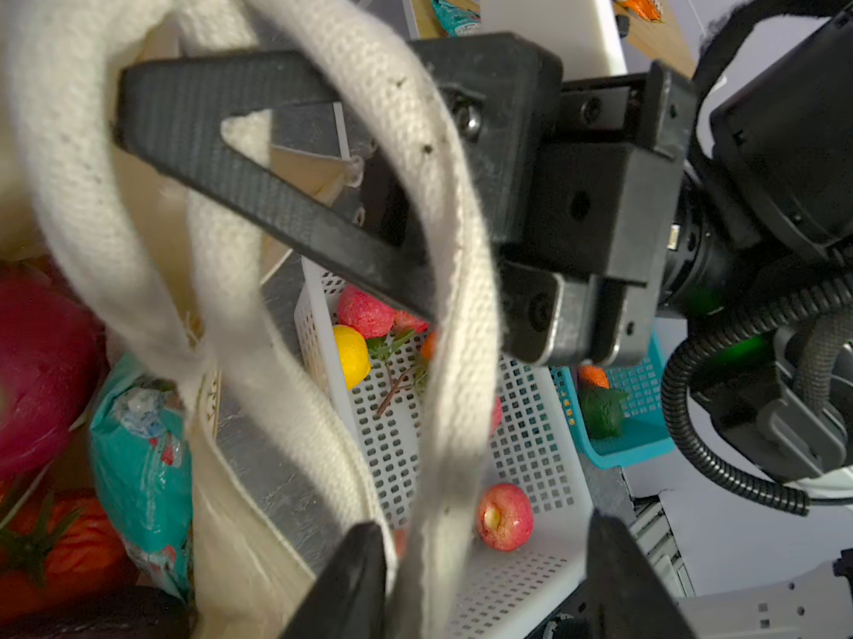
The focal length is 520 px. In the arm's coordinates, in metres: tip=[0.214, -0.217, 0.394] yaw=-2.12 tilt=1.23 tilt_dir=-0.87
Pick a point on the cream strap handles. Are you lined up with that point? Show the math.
Cream strap handles: pixel (63, 162)
Going straight down, the gripper lands at: (112, 630)
Error right in the picture ≈ -0.081 m
Error up in the picture ≈ 0.049 m
Picture right, in the arm's axes = (cos(yaw), sin(yaw)) = (cos(-2.12), sin(-2.12)) = (-0.522, -0.853)
Picture up, in the arm's axes = (-sin(yaw), cos(yaw)) = (0.853, -0.522)
Move = error right × picture right + error up × picture up = -0.081 × (-0.522, -0.853) + 0.049 × (0.853, -0.522) = (0.084, 0.044) m
New position = tip + move = (0.214, -0.217) + (0.084, 0.044) = (0.298, -0.173) m
Distance to move = √(0.084² + 0.044²) = 0.095 m
Lined up (within 0.02 m)? 0.095 ≥ 0.02, so no
